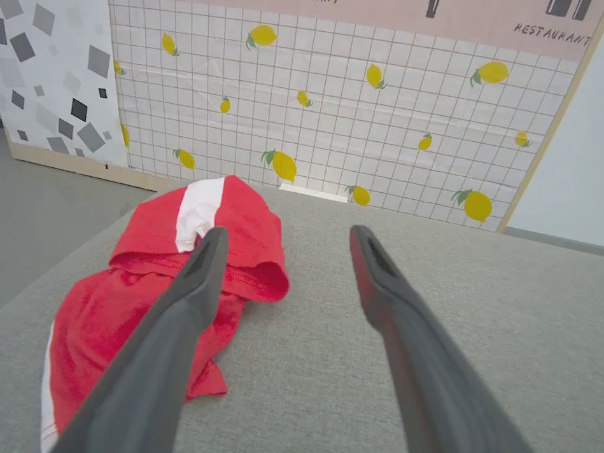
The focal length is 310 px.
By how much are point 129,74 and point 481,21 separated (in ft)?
3.280

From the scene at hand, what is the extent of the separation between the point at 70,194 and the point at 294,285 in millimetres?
1161

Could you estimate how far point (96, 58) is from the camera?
919 mm

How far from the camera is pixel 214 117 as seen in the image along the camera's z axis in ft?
3.190

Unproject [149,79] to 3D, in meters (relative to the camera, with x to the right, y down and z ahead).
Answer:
(-0.483, -0.469, 0.936)

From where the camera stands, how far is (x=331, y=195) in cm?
103.6

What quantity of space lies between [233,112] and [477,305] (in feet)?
2.812

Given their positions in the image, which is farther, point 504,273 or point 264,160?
point 264,160

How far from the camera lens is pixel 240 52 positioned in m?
0.863

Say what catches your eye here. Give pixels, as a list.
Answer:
- garment (150, 296)

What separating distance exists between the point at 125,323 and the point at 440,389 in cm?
20.3

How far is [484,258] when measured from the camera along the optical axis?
41.0 cm

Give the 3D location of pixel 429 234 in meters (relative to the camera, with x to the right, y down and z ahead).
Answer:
(0.172, 0.010, 0.443)

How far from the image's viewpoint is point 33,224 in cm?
90.7

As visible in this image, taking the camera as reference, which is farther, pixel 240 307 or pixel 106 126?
pixel 106 126

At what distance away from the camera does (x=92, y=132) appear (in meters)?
1.067

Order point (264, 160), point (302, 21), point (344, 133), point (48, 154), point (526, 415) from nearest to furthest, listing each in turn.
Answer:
1. point (526, 415)
2. point (302, 21)
3. point (344, 133)
4. point (264, 160)
5. point (48, 154)

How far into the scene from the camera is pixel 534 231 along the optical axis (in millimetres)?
1180
